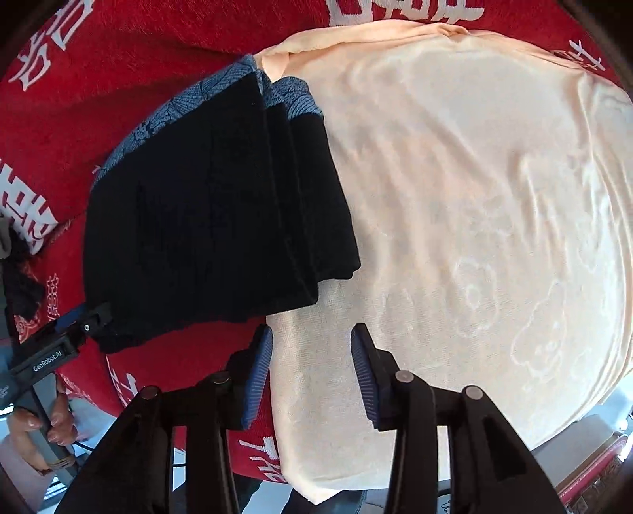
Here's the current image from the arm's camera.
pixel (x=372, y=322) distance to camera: 6.3 inches
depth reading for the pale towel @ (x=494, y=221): 5.4 inches
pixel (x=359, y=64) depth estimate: 7.1 inches
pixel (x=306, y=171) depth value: 5.5 inches
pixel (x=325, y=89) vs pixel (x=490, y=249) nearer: pixel (x=490, y=249)
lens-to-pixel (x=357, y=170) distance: 6.7 inches
